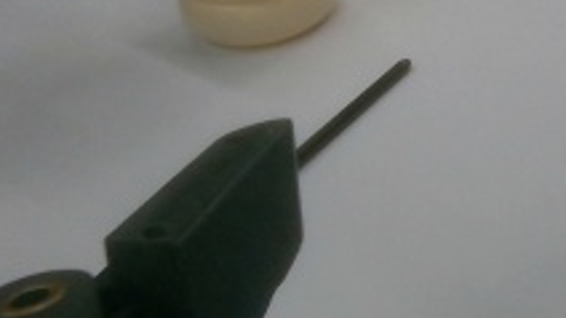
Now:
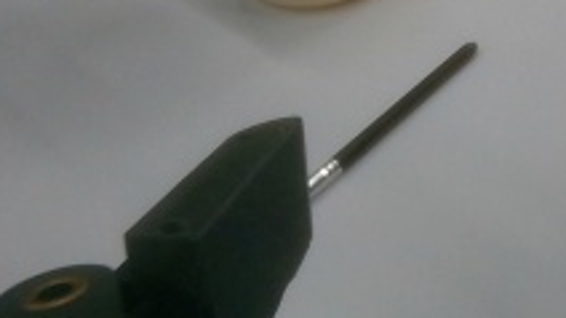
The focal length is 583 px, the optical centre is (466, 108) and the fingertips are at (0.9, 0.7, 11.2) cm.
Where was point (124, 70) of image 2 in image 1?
[87, 113]
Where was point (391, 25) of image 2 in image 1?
[335, 54]
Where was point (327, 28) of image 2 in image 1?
[275, 61]
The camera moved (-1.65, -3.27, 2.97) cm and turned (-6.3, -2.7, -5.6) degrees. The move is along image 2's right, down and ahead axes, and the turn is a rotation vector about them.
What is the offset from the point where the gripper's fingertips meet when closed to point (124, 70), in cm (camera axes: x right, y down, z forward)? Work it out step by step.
Match in image 1: (87, 113)
Lens distortion: small
With the camera's turn undone = (87, 113) rotated by (6.3, 2.7, 5.6) degrees = (126, 15)
Parallax in y = 15 − 70 = -55 px
Pixels from centre = 15 − 108 = -93 px
Depth = (focal length × move down − pixels from centre × move ahead) / parallax = (583 × (-3.27) − (-93) × 2.97) / (-55) = (-1906.41 − (-276.21)) / (-55) = -1630.2 / (-55) = 29.6 cm
Right of the camera ≈ -17.5 cm
Down from the camera ≈ -2.0 cm
From the fingertips = (right, down, depth) − fingertips = (-17.5, -2.0, 29.6) − (0.9, 0.7, 11.2) = (-18.4, -2.7, 18.4) cm
Between the fingers? no
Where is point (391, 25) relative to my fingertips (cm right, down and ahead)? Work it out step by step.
Match in image 1: (335, 54)
Lens distortion: small
With the camera's turn undone = (335, 54) rotated by (6.3, 2.7, 5.6) degrees = (371, -22)
Parallax in y = -22 − 25 = -47 px
Pixels from centre = -22 − 108 = -130 px
Depth = (focal length × move down − pixels from centre × move ahead) / parallax = (583 × (-3.27) − (-130) × 2.97) / (-47) = (-1906.41 − (-386.1)) / (-47) = -1520.31 / (-47) = 32.3 cm
Right of the camera = (x − centre x) × depth / focal length = (391 − 466) × 32.3 / 583 = -4.2 cm
Down from the camera = (y − centre y) × depth / focal length = (25 − 108) × 32.3 / 583 = -4.6 cm
From the fingertips = (right, down, depth) − fingertips = (-4.2, -4.6, 32.3) − (0.9, 0.7, 11.2) = (-5.1, -5.3, 21.1) cm
Between the fingers? no
